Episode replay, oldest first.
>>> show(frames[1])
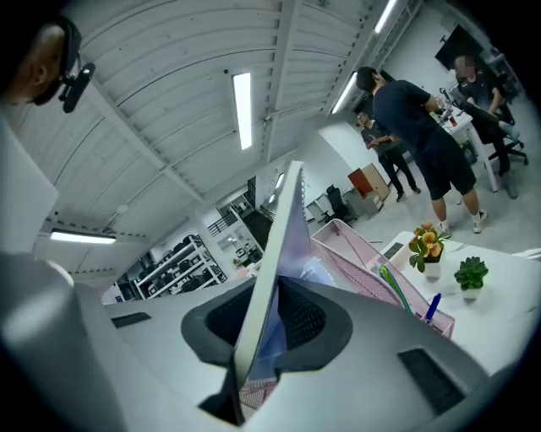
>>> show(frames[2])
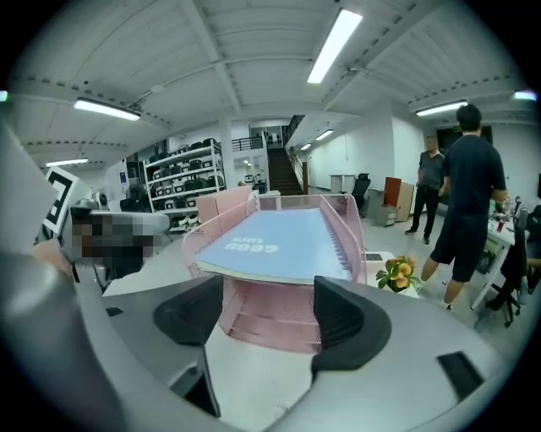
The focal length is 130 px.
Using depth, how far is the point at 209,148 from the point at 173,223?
Around 2.20 m.

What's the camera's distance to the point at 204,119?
About 2.50 m.

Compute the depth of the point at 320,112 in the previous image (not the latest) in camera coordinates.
Estimated at 2.89 m.

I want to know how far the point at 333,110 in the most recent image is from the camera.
Close to 2.50 m.

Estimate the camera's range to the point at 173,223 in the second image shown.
The camera is 2.99 m from the point at 173,223 in the second image shown.

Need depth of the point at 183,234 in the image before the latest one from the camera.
Close to 4.88 m.

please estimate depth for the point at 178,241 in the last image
About 2.63 m from the camera.

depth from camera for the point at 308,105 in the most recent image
Estimated at 2.45 m.

